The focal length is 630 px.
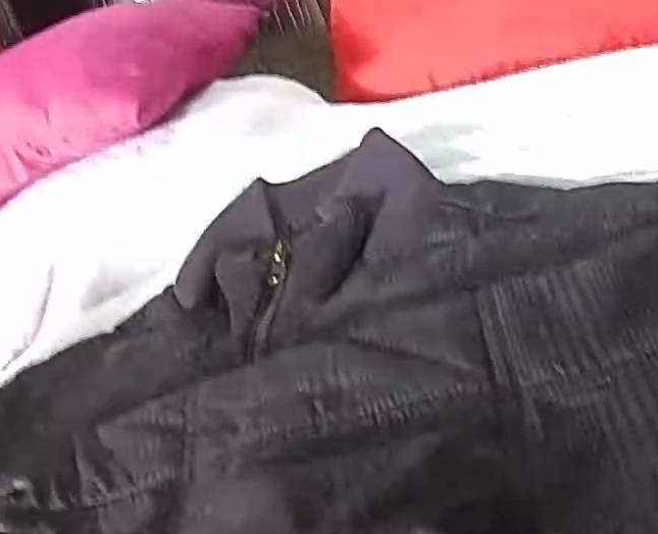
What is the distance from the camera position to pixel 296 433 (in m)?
0.199

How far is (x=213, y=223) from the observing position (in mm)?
419

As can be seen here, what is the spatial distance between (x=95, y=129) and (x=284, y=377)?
327 mm

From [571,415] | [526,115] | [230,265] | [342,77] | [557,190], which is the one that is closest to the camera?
[571,415]

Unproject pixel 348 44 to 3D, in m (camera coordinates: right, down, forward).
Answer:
(0.009, -0.240, 0.651)

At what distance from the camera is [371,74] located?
2.050ft

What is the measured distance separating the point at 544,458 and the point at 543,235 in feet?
0.436

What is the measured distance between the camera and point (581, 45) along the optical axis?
54.5cm

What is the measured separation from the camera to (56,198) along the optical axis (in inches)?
20.97

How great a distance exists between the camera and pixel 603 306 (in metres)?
0.208

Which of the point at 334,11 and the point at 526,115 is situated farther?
the point at 334,11

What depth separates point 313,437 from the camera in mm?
195

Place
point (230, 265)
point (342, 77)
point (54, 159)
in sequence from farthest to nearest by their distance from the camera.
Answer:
point (342, 77), point (54, 159), point (230, 265)

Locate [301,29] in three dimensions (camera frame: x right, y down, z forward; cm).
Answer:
(-5.7, -34.2, 86.7)

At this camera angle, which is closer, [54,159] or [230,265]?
[230,265]

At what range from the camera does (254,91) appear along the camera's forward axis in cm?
58.3

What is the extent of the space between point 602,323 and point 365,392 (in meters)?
0.085

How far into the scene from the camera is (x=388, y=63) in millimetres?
618

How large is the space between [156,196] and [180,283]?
5.10 inches

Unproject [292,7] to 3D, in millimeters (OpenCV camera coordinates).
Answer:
(-72, -370, 851)

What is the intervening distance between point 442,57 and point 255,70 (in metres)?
0.266

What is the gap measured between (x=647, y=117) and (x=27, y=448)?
16.70 inches

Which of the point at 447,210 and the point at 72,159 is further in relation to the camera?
the point at 72,159
